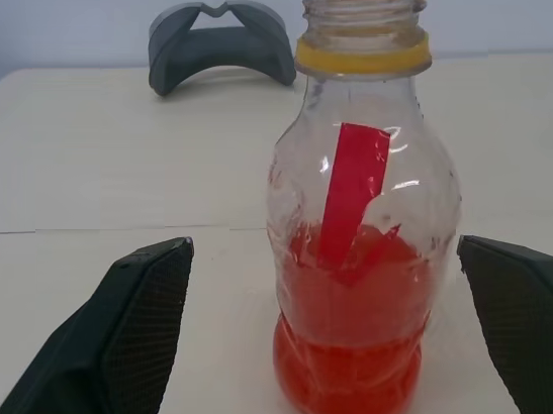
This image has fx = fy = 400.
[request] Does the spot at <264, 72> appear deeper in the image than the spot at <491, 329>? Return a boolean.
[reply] True
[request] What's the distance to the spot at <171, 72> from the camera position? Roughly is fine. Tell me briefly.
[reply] Estimated at 46 cm.
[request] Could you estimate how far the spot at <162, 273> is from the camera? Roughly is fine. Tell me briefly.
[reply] The spot at <162, 273> sits about 8 cm away.
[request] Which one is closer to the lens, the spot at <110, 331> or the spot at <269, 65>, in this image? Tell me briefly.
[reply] The closer one is the spot at <110, 331>.
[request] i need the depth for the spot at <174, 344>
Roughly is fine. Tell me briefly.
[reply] It's roughly 9 cm from the lens.
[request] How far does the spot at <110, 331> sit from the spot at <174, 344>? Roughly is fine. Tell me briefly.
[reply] I get 3 cm.
